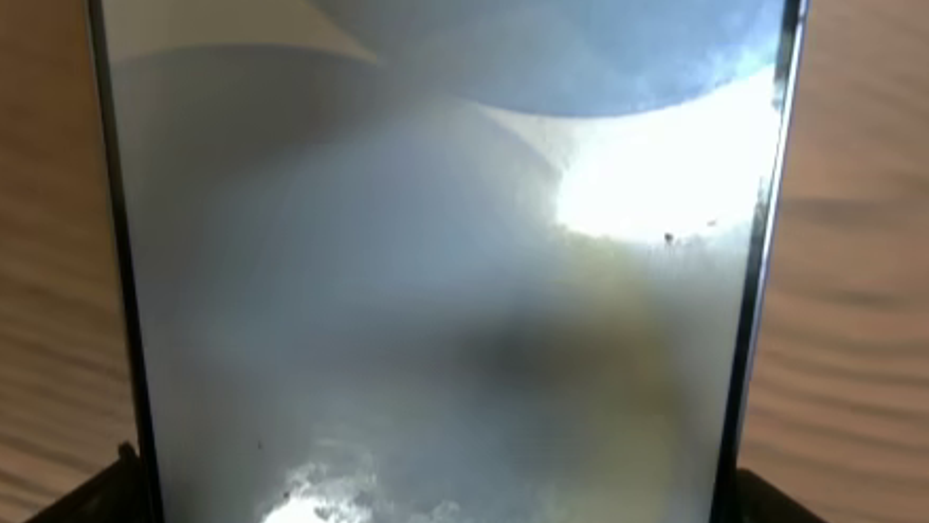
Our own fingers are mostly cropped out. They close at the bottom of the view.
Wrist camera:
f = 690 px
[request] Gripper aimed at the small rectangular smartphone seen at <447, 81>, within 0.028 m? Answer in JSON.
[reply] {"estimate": false}
